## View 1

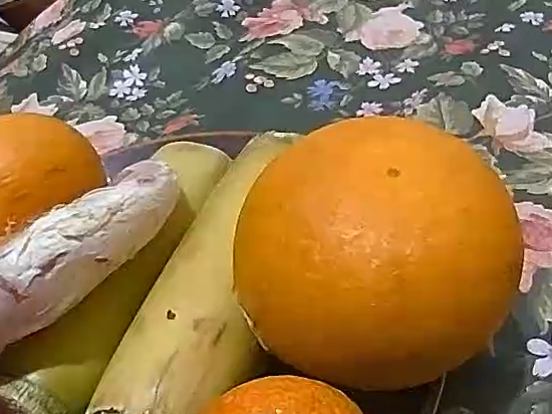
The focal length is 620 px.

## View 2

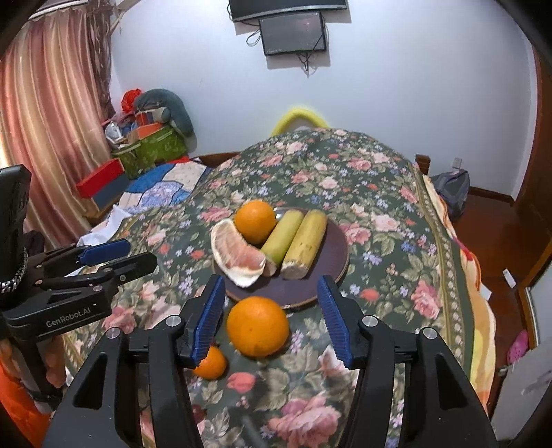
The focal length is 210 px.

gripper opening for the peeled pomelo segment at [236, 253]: 5.1 cm
